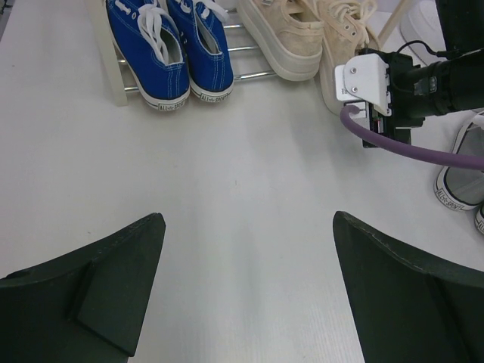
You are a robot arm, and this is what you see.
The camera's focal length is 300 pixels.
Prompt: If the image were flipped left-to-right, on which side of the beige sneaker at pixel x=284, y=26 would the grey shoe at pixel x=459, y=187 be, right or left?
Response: Left

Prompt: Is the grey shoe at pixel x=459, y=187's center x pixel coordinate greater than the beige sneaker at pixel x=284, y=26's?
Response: Yes

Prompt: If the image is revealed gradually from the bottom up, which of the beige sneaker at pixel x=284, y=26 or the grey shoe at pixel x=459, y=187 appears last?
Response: The beige sneaker

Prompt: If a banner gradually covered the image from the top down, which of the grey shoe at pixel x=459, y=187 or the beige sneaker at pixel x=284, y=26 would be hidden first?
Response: The beige sneaker

